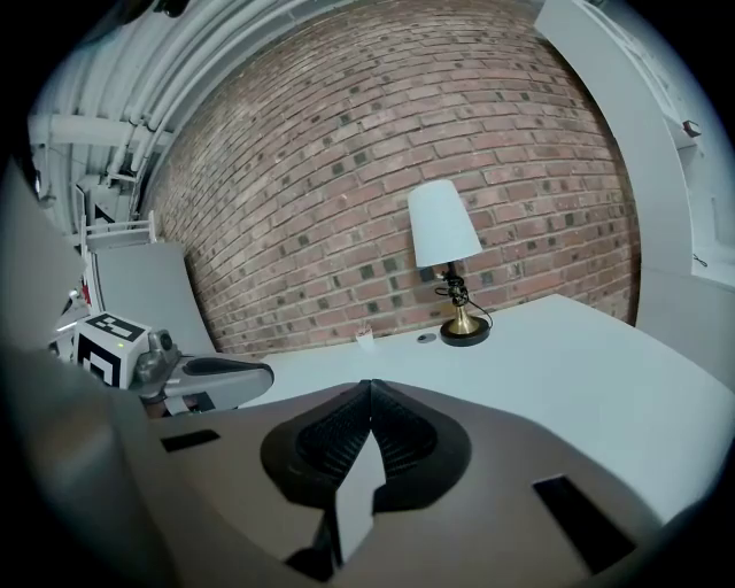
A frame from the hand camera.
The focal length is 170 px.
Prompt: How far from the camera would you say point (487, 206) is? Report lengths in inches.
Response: about 16.7 inches

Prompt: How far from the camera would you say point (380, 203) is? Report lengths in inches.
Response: about 19.3 inches

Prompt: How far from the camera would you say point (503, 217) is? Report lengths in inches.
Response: about 16.5 inches

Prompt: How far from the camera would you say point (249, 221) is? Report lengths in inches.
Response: about 23.8 inches

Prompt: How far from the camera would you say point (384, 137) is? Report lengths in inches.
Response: about 17.0 inches

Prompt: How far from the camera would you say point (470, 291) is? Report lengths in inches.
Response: about 19.5 inches

